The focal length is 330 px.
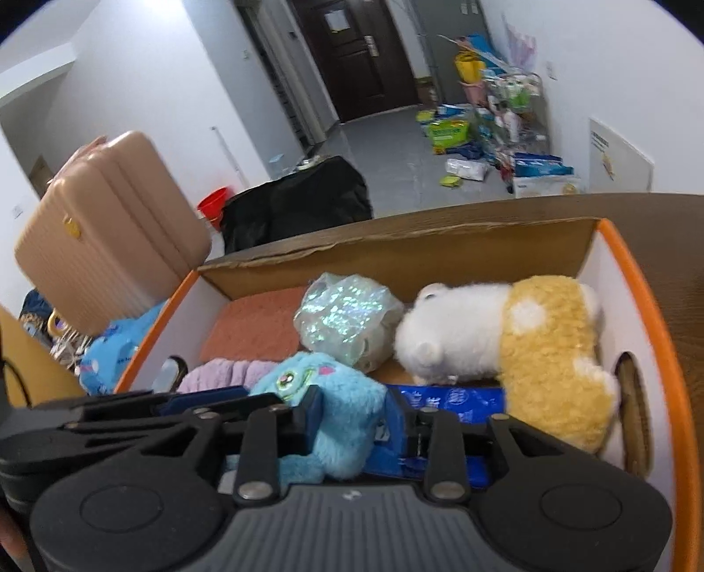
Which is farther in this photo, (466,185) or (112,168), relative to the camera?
(466,185)

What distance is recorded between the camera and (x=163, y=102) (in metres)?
1.90

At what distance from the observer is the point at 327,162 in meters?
0.85

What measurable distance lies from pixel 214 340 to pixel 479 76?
228.4cm

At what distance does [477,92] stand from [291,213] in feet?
5.71

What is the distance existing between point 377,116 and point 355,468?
14.659ft

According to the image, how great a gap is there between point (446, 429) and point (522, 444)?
0.074 feet

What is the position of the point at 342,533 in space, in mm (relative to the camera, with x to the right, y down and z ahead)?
(-2, 36, 46)

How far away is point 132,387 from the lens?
20.3 centimetres

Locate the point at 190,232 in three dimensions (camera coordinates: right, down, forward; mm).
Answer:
(-209, -109, 371)

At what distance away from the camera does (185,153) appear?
7.478ft

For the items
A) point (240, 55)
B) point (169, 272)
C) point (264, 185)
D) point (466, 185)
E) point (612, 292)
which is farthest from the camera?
point (240, 55)

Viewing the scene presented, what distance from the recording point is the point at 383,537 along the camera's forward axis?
0.04 meters

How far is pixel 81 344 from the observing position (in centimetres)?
43.2

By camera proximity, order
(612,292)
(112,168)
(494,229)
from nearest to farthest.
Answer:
1. (612,292)
2. (494,229)
3. (112,168)

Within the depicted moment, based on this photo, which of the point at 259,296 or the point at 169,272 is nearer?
the point at 259,296

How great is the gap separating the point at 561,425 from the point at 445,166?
91.99 inches

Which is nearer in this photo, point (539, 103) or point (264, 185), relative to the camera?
point (264, 185)

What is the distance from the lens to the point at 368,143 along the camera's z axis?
9.743 ft

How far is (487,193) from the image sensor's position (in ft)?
5.51

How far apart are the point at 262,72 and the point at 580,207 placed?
3.22 metres

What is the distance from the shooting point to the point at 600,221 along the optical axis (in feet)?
0.48

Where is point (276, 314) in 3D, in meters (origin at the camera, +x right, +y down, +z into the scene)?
(-0.059, -0.002, 0.246)
